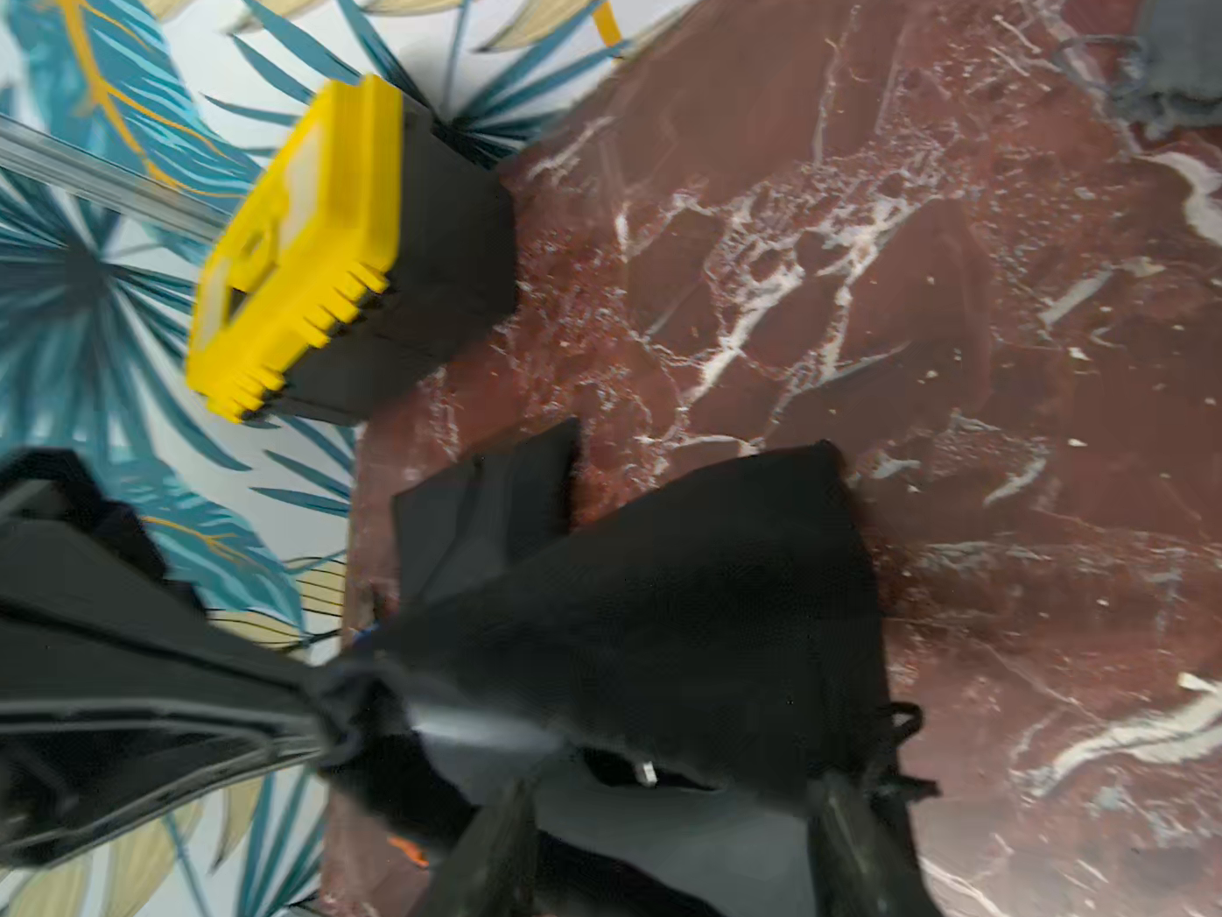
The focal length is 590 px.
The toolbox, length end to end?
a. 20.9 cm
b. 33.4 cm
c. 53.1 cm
b
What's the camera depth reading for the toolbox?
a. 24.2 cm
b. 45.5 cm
b
